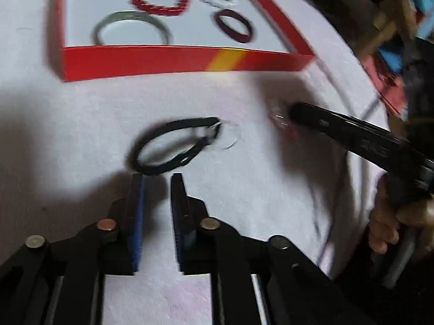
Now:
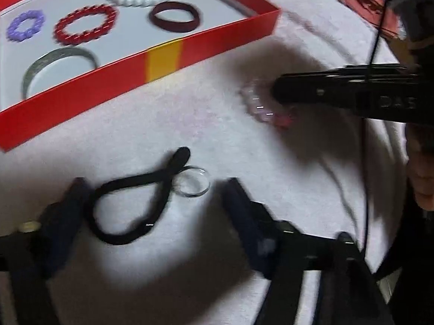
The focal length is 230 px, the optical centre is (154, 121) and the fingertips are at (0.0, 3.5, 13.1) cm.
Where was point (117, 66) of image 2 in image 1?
[188, 49]
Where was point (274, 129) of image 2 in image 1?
[284, 139]
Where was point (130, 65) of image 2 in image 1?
[198, 53]
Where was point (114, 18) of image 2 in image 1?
[185, 5]
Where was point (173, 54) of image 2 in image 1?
[231, 58]
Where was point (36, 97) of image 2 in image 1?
[115, 47]
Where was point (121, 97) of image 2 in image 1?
[182, 74]
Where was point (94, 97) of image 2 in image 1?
[161, 65]
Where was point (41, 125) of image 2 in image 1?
[109, 71]
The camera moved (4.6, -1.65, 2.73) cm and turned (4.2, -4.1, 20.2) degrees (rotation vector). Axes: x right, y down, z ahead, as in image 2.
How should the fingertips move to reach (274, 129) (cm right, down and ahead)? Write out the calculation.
Same point in image 1: (284, 139)
Lens distortion: too large to triangulate
Depth ~ 13.9 cm
Right of the camera ~ 8.0 cm
Down from the camera ~ 0.5 cm
Offset = (right, down, depth) - fingertips = (8.0, 0.5, 13.9) - (0.0, 3.5, 13.1) = (8.0, -3.0, 0.8) cm
Is that point where the fingertips would close? no
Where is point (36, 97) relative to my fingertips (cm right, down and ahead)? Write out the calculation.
Same point in image 1: (115, 47)
Lens distortion: too large to triangulate
Depth ~ 11.8 cm
Right of the camera ~ -6.7 cm
Down from the camera ~ -1.4 cm
Offset = (right, down, depth) - fingertips = (-6.7, -1.4, 11.8) - (0.0, 3.5, 13.1) = (-6.7, -4.9, -1.3) cm
Is that point where the fingertips would close? no
